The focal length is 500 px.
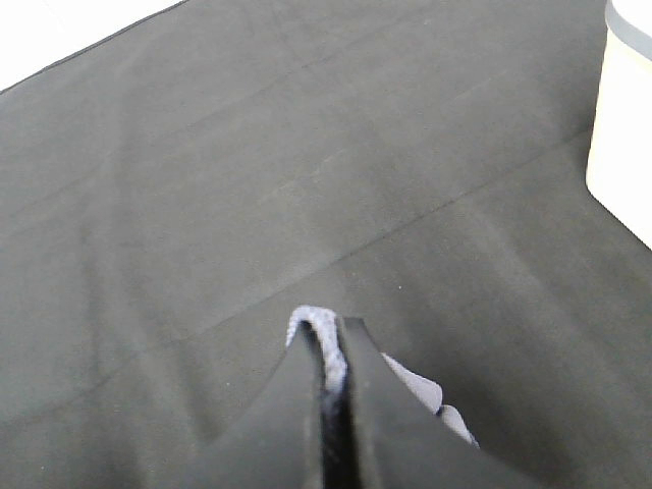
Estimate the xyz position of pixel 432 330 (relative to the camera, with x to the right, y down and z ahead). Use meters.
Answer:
(0.098, 0.098, 0.458)

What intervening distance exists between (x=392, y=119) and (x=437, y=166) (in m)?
0.090

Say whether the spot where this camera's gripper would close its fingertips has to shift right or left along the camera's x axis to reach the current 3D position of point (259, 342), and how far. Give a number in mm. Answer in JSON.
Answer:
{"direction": "left", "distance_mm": 64}

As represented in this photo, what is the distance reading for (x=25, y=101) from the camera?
2.682ft

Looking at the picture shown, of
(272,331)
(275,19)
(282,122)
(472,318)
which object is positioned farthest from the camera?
(275,19)

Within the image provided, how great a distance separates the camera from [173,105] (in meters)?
0.716

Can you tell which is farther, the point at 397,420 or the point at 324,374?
the point at 324,374

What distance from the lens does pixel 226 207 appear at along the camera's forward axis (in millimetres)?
595

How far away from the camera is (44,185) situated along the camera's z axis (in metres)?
0.698

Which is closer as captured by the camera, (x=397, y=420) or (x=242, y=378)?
(x=397, y=420)

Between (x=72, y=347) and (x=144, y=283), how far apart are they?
98mm

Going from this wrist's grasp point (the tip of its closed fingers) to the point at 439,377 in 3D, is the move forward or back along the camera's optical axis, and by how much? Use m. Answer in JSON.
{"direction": "forward", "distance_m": 0.315}

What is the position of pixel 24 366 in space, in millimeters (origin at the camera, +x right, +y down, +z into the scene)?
(-324, 156, 550)

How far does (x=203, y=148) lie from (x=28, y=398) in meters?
0.343

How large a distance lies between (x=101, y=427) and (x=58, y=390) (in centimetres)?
7.2

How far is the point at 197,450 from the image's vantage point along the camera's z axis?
0.455 meters

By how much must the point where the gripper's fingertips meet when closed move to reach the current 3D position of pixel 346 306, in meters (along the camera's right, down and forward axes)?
(0.022, 0.050, 0.371)

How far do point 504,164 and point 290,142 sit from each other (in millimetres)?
252

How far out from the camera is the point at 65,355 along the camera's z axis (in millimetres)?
545

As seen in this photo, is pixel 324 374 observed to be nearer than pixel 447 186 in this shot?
Yes

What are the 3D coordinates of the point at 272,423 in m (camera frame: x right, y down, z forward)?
(-0.008, 0.029, 0.074)

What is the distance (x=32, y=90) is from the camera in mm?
830

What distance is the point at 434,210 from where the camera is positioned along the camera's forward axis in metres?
0.522

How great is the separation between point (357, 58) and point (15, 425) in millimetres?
576

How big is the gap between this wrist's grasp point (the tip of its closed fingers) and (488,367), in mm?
351

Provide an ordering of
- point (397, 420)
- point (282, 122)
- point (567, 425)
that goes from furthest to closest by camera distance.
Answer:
point (282, 122) > point (567, 425) > point (397, 420)

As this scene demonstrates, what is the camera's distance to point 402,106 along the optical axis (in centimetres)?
60.6
